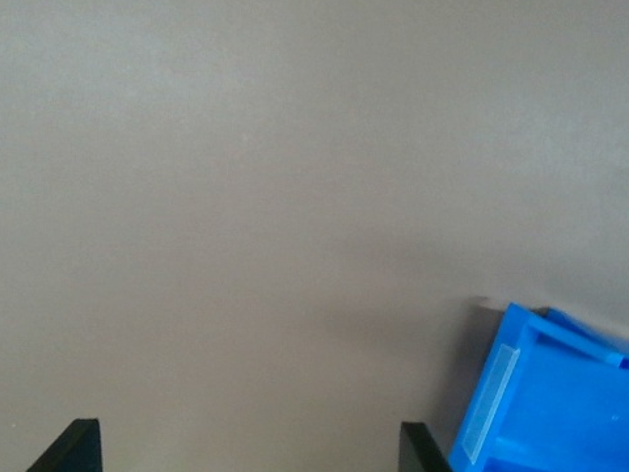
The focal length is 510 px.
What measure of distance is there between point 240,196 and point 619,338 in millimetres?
507

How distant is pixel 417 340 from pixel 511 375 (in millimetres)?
118

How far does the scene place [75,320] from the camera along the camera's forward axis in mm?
640

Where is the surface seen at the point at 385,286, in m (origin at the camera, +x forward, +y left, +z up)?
(0.644, -0.089, -0.064)

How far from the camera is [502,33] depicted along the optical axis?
59.8cm

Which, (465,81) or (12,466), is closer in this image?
(465,81)

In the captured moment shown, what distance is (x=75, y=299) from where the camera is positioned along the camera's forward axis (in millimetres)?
635

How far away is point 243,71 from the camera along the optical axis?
594 mm

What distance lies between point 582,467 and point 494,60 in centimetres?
54.1

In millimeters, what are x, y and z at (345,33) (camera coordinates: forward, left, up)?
(591, -34, 229)

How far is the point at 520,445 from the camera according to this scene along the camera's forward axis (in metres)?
0.679

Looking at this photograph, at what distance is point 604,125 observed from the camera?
0.622 metres

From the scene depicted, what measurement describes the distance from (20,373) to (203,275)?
0.951 feet

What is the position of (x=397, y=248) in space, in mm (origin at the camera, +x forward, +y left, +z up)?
(636, -102, -16)

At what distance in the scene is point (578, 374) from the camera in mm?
663

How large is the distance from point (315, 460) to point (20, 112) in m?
0.586

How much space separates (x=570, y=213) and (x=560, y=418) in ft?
0.890

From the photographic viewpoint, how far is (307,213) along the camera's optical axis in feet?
2.052

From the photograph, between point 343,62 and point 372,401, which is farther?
point 372,401

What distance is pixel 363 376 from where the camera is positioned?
664 mm
